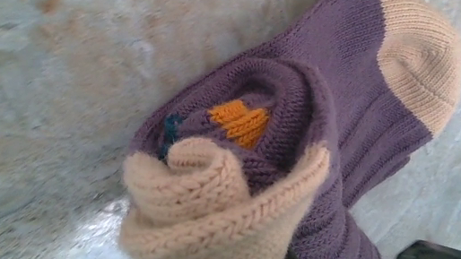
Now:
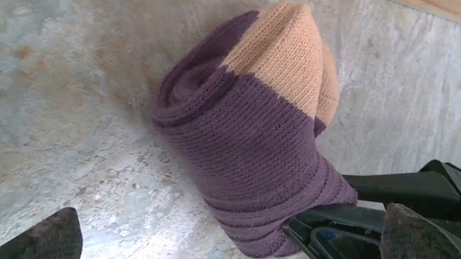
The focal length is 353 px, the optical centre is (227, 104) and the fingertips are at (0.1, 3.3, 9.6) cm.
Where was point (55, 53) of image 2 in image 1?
[91, 11]
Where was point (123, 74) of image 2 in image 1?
[176, 53]
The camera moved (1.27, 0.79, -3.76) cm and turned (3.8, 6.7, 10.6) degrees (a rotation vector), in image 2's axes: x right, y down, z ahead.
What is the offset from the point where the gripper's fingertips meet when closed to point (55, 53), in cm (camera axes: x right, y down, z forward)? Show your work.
Match in image 1: (91, 11)
Lens distortion: small
Without the rotation = (91, 11) rotated by (-3.8, -6.7, -10.6) degrees = (30, 62)
Shift in x = 30 - 55 = -25 px
Pixels from centre = 30 - 227 = -197 px
Depth = (focal length * move right - pixels from centre * move ahead) / shift = (353 * 1.27 - (-197) * (-3.76)) / (-25) = (448.31 - 740.72) / (-25) = -292.41 / (-25) = 11.7 cm
Right of the camera = (x - centre x) * depth / focal length = (55 - 227) * 11.7 / 353 = -5.7 cm
Down from the camera = (y - centre y) * depth / focal length = (53 - 104) * 11.7 / 353 = -1.7 cm
From the fingertips = (right, down, depth) - fingertips = (-5.7, -1.7, 11.7) - (0.1, 3.3, 9.6) = (-5.8, -5.0, 2.1) cm
Would closing now pinch that exact spot? no
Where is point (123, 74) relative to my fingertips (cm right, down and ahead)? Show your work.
Match in image 1: (176, 53)
Lens distortion: small
Without the rotation = (176, 53) rotated by (-3.8, -6.7, -10.6) degrees = (127, 90)
Shift in y = 90 - 74 = 16 px
Pixels from centre = 90 - 104 = -14 px
Depth = (focal length * move down - pixels from centre * move ahead) / shift = (353 * 0.79 - (-14) * (-3.76)) / 16 = (278.87 - 52.64) / 16 = 226.23 / 16 = 14.1 cm
Right of the camera = (x - centre x) * depth / focal length = (123 - 227) * 14.1 / 353 = -4.2 cm
Down from the camera = (y - centre y) * depth / focal length = (74 - 104) * 14.1 / 353 = -1.2 cm
From the fingertips = (right, down, depth) - fingertips = (-4.2, -1.2, 14.1) - (0.1, 3.3, 9.6) = (-4.3, -4.5, 4.5) cm
Would closing now pinch that exact spot? no
